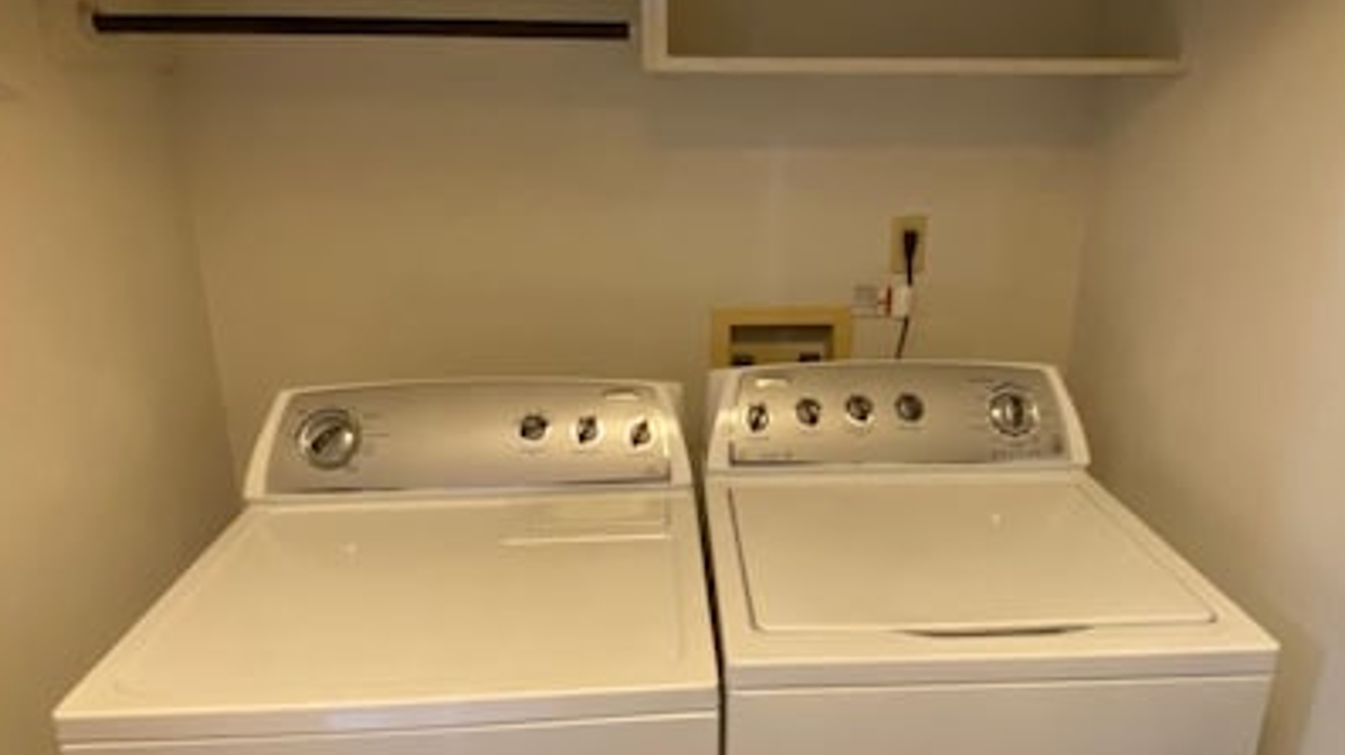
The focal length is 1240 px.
Operator: Determine whether the dryer control panel at pixel column 465, row 438 is positioned at a distance of less than 300 centimetres from the camera. (Y/N)
Robot: Y
Operator: From the camera, how far is pixel column 411, row 709?
Robot: Approximately 144 centimetres
Operator: In this picture, how far from the camera is pixel column 320, row 248?
Robot: Approximately 222 centimetres
Operator: Depth estimate for pixel column 848, row 55, please.
Robot: Approximately 221 centimetres
Operator: What's the camera's distance to pixel column 872, row 184?
Robot: Approximately 227 centimetres
Operator: How long would a straight line from pixel column 848, row 55 to the dryer control panel at pixel column 465, row 438 be?
Robot: Approximately 95 centimetres
